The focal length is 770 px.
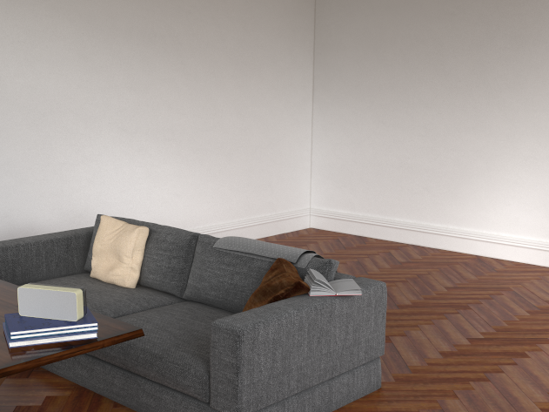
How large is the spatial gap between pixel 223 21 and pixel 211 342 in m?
5.14

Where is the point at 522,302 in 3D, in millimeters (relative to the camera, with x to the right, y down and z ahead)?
(2024, 793, 6382)

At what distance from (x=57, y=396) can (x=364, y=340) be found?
177 cm

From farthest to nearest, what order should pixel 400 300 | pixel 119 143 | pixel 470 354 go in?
1. pixel 119 143
2. pixel 400 300
3. pixel 470 354

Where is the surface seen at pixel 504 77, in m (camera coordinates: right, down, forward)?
(2.23, -1.25, 7.79)

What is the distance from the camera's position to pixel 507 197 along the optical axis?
25.8 feet

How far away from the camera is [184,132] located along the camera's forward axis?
25.8 ft

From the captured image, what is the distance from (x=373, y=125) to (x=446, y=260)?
183 centimetres

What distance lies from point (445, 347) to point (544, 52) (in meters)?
3.56

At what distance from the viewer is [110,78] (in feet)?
23.3

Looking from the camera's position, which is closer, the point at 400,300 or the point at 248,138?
the point at 400,300

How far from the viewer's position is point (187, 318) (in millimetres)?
4520

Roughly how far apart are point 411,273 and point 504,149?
64.7 inches

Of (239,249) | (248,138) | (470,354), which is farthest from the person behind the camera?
(248,138)

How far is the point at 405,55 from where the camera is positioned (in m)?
8.47

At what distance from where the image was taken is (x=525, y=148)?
25.3 ft

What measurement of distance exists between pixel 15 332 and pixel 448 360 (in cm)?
303

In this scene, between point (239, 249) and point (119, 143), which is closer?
point (239, 249)

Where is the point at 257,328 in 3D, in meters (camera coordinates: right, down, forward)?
(-0.08, 0.58, 3.62)

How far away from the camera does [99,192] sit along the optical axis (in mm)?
7147

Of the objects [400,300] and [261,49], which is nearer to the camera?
[400,300]

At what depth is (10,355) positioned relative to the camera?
9.25 ft

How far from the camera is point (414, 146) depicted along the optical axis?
8516mm
